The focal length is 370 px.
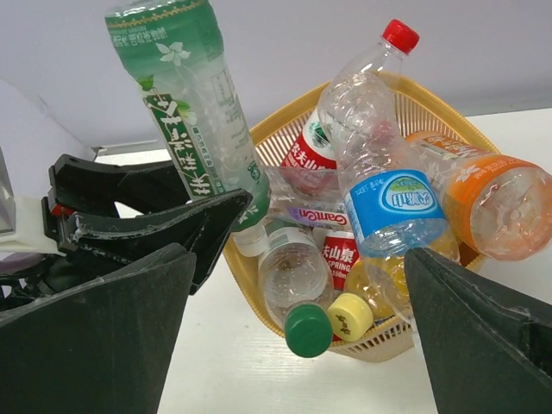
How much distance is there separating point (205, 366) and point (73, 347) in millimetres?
585

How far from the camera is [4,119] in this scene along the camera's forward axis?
815 mm

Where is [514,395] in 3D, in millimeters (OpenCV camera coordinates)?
(48, 38, 71)

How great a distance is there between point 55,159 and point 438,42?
0.865 m

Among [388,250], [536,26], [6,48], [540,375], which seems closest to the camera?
[540,375]

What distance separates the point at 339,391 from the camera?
1.710ft

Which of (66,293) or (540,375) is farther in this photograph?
(66,293)

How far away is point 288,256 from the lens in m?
0.322

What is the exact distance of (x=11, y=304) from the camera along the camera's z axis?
0.835ft

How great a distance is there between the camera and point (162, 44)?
0.215 m

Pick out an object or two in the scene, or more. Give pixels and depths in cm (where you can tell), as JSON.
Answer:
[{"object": "yellow cap", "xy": [349, 316], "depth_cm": 25.5}, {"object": "orange bottle", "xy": [492, 194], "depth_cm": 20.9}, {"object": "green cap", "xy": [308, 329], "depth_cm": 24.3}, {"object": "clear red-capped bottle", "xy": [373, 96]}, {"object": "green-labelled bottle", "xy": [185, 103], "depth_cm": 23.9}, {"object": "blue-labelled bottle", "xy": [393, 208], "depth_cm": 23.9}]

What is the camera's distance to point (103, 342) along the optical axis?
0.088 m

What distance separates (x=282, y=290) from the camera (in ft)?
1.023

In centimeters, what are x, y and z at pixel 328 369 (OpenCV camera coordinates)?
(7.7, 23.8, 54.0)

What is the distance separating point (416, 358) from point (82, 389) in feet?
1.694

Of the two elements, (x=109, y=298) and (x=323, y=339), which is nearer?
(x=109, y=298)

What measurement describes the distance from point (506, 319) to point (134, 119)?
35.85 inches

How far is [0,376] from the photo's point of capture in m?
0.060
